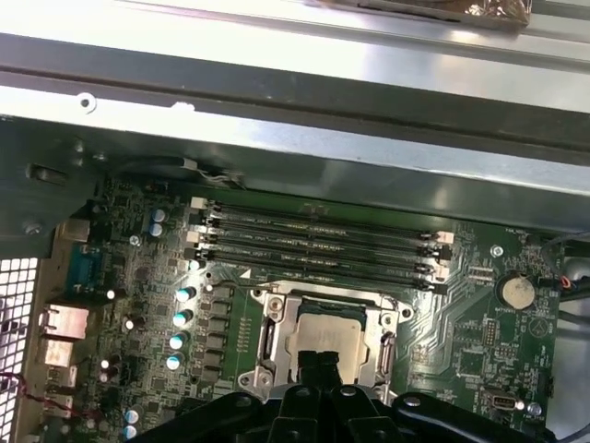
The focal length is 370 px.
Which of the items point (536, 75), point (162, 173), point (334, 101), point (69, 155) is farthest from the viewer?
point (536, 75)

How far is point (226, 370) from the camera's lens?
22.8cm

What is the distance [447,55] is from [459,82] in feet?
0.070

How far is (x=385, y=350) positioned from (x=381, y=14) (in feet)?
0.760

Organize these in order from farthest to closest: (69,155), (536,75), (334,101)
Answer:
(536,75)
(69,155)
(334,101)

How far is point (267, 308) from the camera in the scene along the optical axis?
225 millimetres

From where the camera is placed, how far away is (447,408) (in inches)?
4.01

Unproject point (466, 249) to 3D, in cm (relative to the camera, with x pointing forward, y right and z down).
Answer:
(23.1, 11.0, 1.5)

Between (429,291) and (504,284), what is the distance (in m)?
0.046

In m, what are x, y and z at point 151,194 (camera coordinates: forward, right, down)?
(0.233, -0.090, -0.020)

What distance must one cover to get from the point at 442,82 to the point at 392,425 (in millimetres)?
242

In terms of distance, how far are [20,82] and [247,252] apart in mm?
158

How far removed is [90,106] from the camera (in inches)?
3.30

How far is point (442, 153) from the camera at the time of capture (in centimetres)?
8.3

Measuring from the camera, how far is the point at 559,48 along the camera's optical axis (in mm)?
258

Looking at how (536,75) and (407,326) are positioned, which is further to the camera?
(536,75)

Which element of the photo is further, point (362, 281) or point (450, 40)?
point (450, 40)

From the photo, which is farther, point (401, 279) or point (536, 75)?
point (536, 75)

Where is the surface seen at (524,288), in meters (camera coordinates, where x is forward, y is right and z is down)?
(0.224, 0.143, 0.039)

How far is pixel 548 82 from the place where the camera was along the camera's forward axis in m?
0.258

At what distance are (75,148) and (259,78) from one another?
0.121 metres

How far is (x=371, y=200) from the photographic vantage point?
0.207 m

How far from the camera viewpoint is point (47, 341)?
20.1cm
